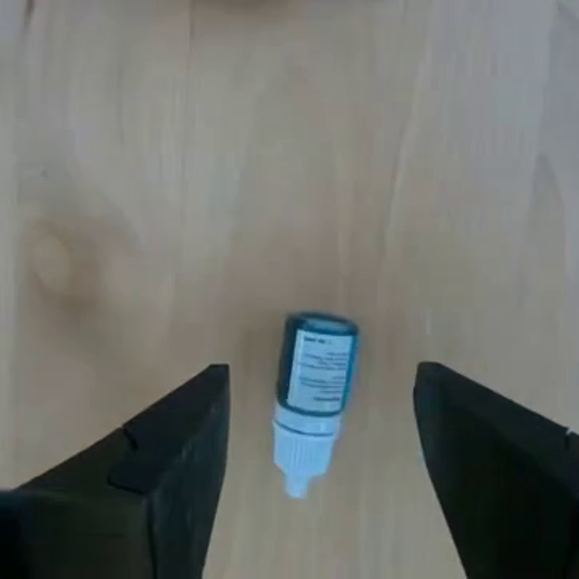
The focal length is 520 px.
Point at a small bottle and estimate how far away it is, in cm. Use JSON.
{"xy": [322, 335], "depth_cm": 12.9}
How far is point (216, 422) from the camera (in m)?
0.090
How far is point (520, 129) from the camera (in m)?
0.140
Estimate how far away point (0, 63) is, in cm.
14.1
